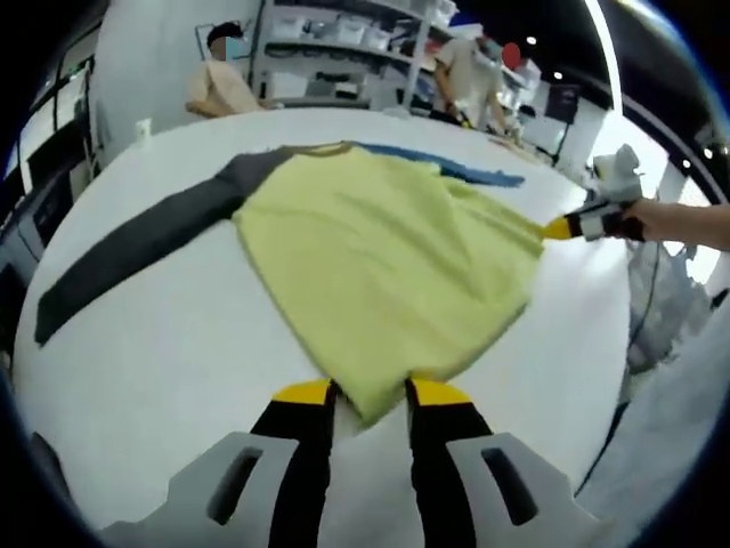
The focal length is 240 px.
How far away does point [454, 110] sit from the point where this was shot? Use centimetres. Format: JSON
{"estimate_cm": 117}
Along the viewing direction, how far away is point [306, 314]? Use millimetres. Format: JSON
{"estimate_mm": 155}
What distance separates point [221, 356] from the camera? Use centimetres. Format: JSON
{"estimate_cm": 12}
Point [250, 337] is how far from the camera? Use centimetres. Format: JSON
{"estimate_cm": 14}
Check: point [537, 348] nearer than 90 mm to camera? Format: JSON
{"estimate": false}
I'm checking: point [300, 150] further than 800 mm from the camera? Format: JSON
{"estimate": false}
